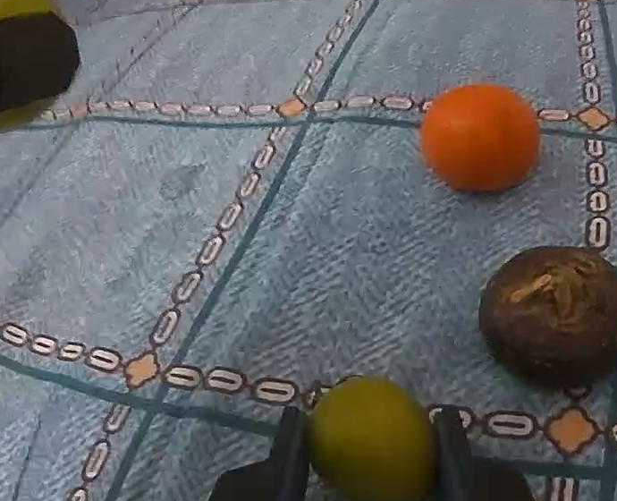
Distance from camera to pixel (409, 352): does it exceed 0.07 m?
Yes.
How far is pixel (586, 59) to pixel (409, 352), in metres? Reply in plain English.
That's roughly 0.166 m.
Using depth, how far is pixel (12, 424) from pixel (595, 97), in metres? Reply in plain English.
Just about 0.252 m.
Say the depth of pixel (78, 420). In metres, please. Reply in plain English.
Estimated at 0.157 m.
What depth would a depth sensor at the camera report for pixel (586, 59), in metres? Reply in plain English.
It's 0.216 m away.
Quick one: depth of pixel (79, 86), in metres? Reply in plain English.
I'd say 0.307 m.
